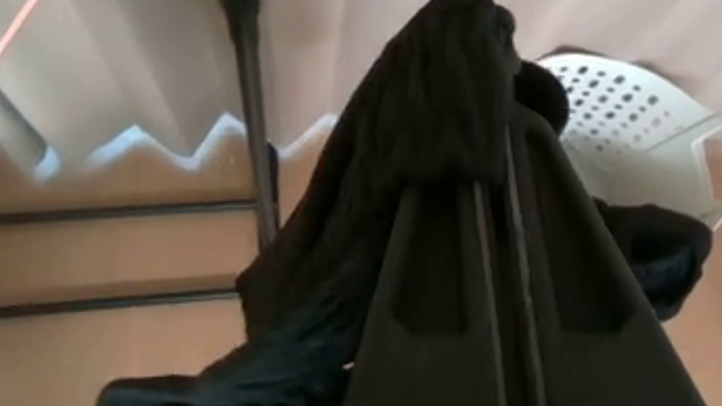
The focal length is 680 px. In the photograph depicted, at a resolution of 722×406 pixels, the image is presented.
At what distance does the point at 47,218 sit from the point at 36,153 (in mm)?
115

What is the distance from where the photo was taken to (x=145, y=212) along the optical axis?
4.147 ft

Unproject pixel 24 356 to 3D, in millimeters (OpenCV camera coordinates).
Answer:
(-542, 247, 1174)

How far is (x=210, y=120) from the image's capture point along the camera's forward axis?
1.259 metres

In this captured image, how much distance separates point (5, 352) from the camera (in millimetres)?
1173

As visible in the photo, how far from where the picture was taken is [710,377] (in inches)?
51.07

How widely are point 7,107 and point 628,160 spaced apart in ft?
3.524

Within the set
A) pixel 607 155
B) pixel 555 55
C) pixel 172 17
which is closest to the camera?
pixel 172 17

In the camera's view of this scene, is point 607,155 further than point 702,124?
Yes

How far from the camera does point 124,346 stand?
47.09 inches

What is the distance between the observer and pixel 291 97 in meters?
1.161

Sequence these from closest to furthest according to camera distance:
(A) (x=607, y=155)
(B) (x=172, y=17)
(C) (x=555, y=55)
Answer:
(B) (x=172, y=17) → (C) (x=555, y=55) → (A) (x=607, y=155)

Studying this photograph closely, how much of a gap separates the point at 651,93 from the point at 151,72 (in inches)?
32.17

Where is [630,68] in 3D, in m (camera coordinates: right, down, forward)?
(0.464, -0.231, 1.097)

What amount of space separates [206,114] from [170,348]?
0.408 m

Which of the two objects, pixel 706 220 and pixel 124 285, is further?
pixel 124 285

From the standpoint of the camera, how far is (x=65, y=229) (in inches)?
49.11

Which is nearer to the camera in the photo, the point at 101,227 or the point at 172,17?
the point at 172,17

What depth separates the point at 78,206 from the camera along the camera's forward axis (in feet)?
4.145

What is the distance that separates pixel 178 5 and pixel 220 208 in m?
0.454

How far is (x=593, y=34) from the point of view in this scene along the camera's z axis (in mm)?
1027

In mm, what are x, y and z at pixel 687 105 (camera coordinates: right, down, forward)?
(562, -166, 1093)

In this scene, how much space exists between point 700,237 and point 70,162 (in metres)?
1.078
